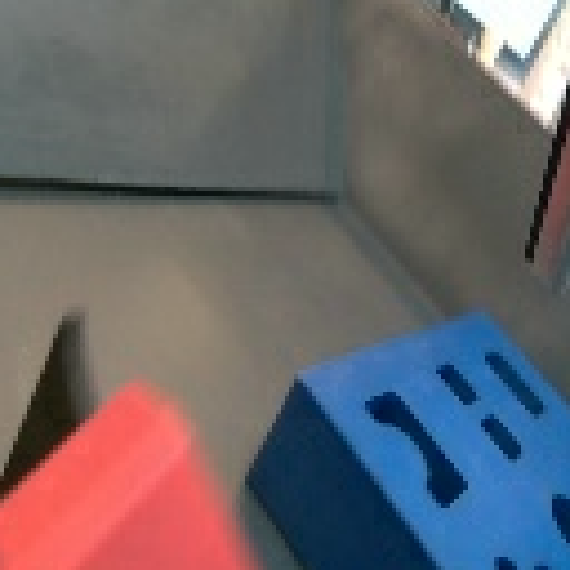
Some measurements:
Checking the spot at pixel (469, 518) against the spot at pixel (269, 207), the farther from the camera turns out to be the spot at pixel (269, 207).
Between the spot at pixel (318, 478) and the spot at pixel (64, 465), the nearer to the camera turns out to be the spot at pixel (64, 465).
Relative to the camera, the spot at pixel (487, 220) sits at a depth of 22.5 inches.
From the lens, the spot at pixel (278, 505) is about 12.6 inches away.
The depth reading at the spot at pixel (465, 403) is 15.7 inches.
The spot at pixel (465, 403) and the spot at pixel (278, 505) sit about 5.3 inches from each other.
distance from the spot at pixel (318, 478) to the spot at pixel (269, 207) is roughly 10.3 inches
